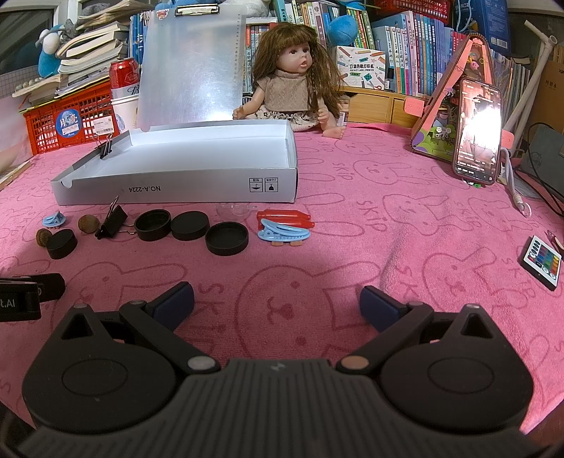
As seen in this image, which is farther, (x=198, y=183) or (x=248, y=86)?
(x=248, y=86)

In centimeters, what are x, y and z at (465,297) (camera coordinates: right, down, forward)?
(13.9, 5.4, 15.4)

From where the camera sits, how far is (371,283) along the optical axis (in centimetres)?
17.0

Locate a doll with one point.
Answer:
[296,81]

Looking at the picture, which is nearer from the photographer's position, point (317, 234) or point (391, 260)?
point (391, 260)

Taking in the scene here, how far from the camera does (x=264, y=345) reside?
13.2 cm

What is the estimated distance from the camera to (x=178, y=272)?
6.87 inches

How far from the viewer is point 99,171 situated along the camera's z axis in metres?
0.325

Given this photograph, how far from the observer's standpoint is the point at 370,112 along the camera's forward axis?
0.543 m

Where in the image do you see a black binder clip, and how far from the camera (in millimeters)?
(112, 221), 204 millimeters

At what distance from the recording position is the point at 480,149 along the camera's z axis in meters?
0.305

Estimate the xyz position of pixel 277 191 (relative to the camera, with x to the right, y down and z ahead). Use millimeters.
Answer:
(-1, -30, 244)

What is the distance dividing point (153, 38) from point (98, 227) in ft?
1.572

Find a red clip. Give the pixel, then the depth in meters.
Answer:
(284, 213), 0.224 meters

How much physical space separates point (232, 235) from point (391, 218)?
15.0cm

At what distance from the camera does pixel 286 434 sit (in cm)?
3.5

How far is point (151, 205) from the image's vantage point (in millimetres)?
248

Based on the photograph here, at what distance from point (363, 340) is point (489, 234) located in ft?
0.674

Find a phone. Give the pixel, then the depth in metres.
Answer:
(478, 130), 0.302 metres

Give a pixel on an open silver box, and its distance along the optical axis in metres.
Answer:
[176,190], 0.242 metres

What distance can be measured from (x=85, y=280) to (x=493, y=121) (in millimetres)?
542

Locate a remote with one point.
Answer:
(541,262)
